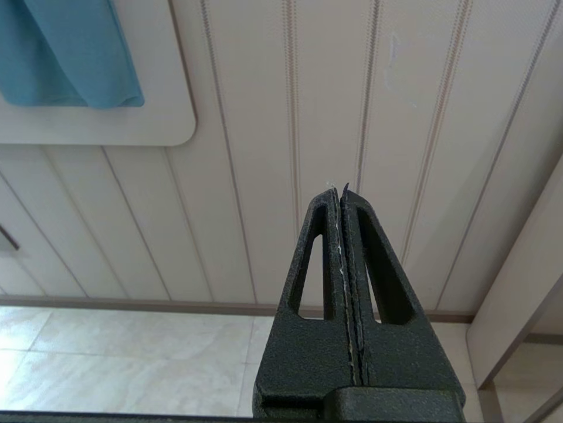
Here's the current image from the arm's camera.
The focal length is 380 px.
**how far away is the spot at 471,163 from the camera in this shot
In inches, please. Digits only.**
26.8

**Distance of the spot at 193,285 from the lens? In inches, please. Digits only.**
40.8

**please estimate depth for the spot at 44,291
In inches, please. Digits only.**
44.4

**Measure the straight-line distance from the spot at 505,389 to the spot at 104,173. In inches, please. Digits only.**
41.3

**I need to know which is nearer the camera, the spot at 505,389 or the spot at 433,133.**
spot at 433,133

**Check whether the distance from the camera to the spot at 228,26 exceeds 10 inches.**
Yes.

